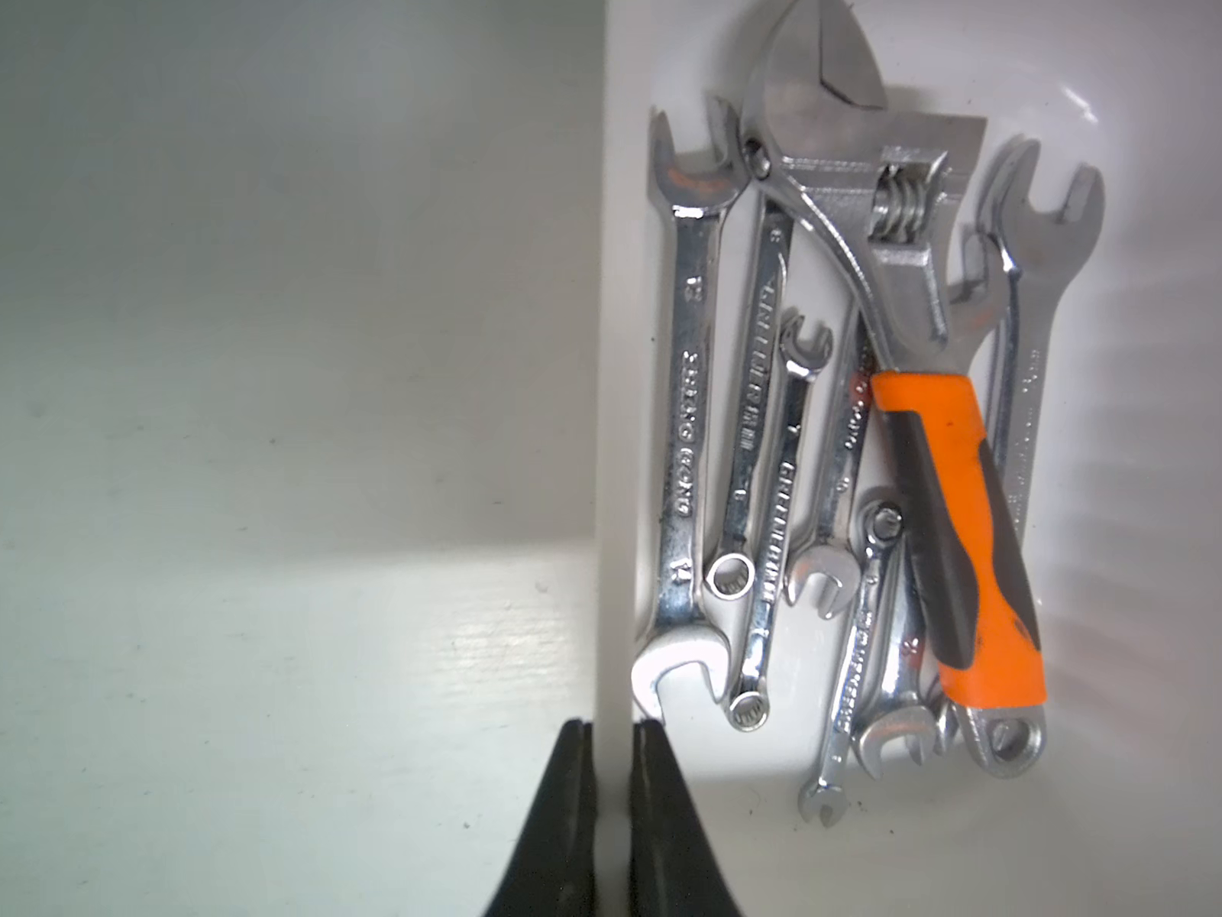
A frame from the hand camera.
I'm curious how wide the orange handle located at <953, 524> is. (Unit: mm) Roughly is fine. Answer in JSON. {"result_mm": 27}
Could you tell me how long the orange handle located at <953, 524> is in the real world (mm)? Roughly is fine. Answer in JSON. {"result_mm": 92}
